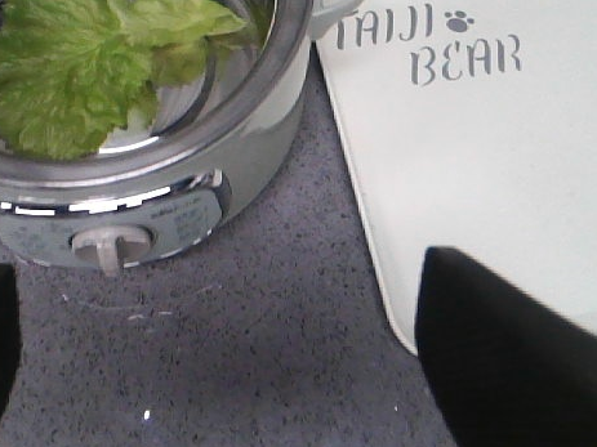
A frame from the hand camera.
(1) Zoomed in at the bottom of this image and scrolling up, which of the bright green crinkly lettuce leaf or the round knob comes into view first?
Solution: the round knob
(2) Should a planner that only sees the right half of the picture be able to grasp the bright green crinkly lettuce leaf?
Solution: no
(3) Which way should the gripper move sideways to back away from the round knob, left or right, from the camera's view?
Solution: right
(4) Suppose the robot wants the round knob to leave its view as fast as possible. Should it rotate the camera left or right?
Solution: right
